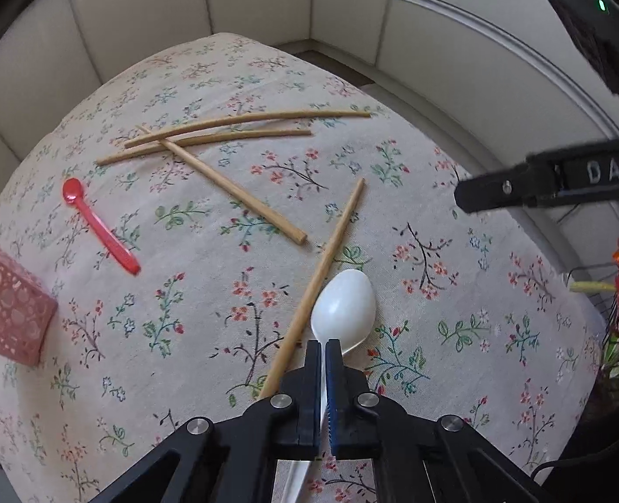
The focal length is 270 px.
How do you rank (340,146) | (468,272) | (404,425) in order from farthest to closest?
(340,146), (468,272), (404,425)

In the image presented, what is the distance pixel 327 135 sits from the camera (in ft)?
0.721

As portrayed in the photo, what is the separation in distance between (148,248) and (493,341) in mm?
256

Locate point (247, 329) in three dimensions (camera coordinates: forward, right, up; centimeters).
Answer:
(15.1, -3.7, -4.5)

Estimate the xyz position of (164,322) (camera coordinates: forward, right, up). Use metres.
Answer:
(0.150, -0.094, -0.043)

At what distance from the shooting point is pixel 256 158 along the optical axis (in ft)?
0.680

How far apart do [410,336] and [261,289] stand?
96 millimetres

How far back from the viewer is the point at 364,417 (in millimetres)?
63

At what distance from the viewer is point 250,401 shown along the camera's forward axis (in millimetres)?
133

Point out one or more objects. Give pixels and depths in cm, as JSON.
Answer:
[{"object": "white plastic spoon", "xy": [343, 306], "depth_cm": 14.2}, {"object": "red spoon", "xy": [99, 227], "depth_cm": 18.0}, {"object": "chopstick", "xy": [316, 286], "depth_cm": 15.9}]

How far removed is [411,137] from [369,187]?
83mm

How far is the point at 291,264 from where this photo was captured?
0.169 meters

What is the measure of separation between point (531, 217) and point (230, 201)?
32.37 inches

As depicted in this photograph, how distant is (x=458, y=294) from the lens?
0.162m

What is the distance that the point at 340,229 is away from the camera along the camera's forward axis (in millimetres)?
177

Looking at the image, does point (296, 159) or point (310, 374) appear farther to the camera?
point (296, 159)

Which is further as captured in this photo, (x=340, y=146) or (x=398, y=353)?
(x=340, y=146)

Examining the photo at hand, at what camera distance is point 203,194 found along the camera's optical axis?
0.634 ft
